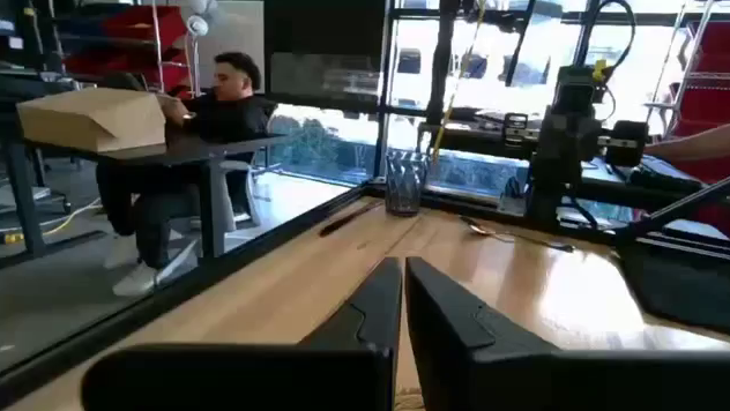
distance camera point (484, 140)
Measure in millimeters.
1150 mm

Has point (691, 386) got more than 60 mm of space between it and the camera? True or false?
false

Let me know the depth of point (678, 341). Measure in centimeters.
41 cm

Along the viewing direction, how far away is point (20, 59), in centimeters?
167 cm

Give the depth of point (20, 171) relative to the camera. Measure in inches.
69 in

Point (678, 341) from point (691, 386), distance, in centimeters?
52 cm

